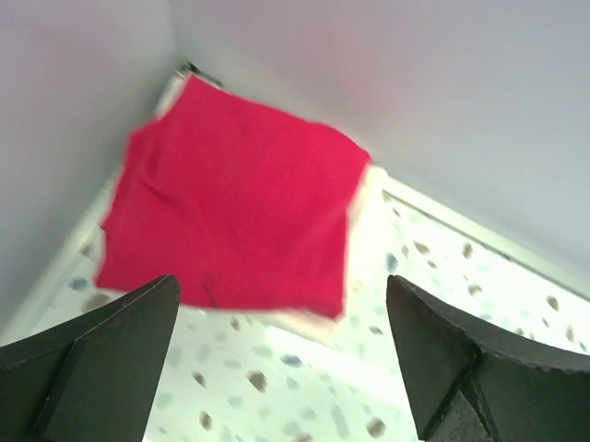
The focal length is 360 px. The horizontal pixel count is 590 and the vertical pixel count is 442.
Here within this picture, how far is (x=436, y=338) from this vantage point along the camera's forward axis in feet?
0.314

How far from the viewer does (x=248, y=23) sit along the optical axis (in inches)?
13.19

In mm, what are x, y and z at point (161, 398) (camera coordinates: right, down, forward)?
(-129, 162, 331)

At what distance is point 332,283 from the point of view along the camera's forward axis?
338 mm

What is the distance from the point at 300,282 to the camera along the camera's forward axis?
0.332 metres

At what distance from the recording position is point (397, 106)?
0.343 m

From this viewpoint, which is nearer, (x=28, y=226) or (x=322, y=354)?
(x=28, y=226)

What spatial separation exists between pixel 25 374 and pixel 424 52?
30.4 centimetres

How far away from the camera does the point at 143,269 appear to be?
1.021ft

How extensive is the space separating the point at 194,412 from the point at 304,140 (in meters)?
0.283

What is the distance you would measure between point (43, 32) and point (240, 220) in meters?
0.197

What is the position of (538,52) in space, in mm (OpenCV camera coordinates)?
(159, -114, 237)

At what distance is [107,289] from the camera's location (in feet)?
1.011

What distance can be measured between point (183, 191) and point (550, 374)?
0.314 meters

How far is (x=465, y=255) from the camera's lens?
0.433m

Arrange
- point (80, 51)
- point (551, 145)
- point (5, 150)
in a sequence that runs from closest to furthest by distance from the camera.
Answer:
point (5, 150) < point (80, 51) < point (551, 145)

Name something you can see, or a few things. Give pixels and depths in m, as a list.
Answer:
- red shirt [230,212]: 0.337 m
